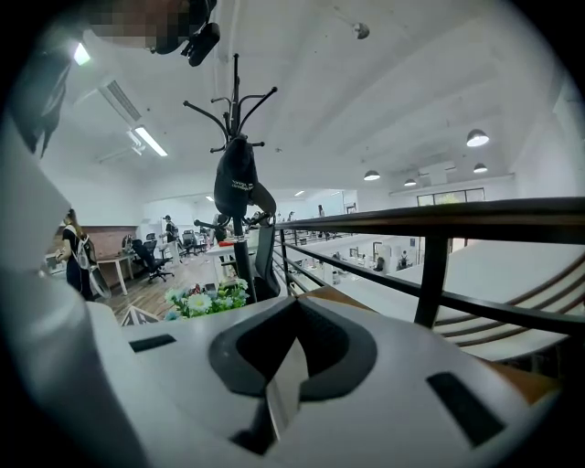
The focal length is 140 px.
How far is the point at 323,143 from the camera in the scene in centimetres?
384.3

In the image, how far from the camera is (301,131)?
3.27m

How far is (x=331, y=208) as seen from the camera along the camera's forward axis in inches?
198.94

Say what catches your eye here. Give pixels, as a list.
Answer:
- dark curved metal railing (429, 218)

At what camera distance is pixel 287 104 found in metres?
2.36

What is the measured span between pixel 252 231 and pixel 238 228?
177.4 cm

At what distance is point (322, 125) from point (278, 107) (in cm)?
126.7

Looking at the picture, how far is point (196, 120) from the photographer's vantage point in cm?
212.2

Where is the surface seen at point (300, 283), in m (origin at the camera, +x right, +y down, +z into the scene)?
(0.037, 0.486, 1.212)

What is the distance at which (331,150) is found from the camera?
411.8cm

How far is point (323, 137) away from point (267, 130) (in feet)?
5.25

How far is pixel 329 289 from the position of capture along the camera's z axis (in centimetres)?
52.3

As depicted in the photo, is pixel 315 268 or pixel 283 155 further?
pixel 315 268

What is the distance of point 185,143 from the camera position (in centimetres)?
270.2

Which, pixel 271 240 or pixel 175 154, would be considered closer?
pixel 271 240

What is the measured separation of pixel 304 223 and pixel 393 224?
1.959 feet

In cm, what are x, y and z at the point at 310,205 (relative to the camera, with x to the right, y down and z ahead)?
(52.3, -93.6, 503.5)

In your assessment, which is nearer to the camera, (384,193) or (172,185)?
(172,185)
